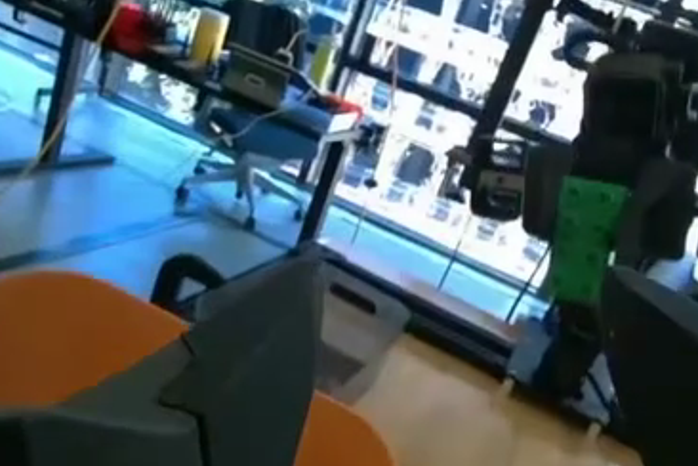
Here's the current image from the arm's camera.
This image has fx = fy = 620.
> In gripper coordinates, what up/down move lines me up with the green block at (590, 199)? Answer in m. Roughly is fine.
down by 0.09 m
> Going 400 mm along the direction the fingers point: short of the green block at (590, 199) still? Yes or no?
no
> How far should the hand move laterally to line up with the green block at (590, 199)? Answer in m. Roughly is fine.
right by 0.10 m
